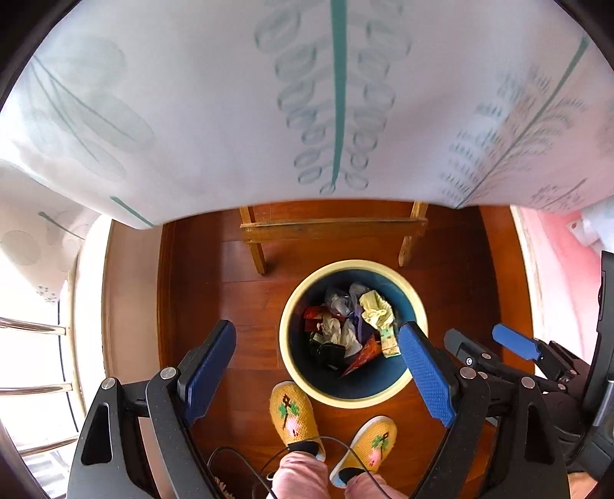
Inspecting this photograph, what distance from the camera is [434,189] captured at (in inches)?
4.72

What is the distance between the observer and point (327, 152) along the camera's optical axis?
0.092 metres

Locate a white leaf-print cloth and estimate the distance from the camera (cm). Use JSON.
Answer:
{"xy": [307, 96], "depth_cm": 6.2}

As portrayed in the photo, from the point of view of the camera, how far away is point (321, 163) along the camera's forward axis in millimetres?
99

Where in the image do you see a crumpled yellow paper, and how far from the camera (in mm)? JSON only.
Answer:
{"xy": [378, 309], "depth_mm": 433}

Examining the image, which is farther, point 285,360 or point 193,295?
point 193,295

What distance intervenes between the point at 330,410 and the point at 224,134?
65.9 cm

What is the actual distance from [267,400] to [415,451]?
490mm

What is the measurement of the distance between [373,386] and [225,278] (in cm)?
49.1

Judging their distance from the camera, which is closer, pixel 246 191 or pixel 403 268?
pixel 246 191

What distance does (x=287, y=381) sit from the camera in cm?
56.9

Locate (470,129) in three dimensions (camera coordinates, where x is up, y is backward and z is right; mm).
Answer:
(56, -71, 64)

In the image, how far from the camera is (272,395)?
0.543 m

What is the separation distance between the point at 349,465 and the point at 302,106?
2.387ft

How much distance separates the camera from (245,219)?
0.487m

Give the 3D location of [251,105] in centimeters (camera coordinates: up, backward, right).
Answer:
(5.3, -6.4, -2.2)

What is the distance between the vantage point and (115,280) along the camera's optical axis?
350mm

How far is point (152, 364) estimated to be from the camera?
45.9 cm

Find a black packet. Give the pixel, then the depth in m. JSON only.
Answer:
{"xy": [330, 351], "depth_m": 0.489}

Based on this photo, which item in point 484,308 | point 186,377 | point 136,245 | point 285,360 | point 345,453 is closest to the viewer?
point 186,377
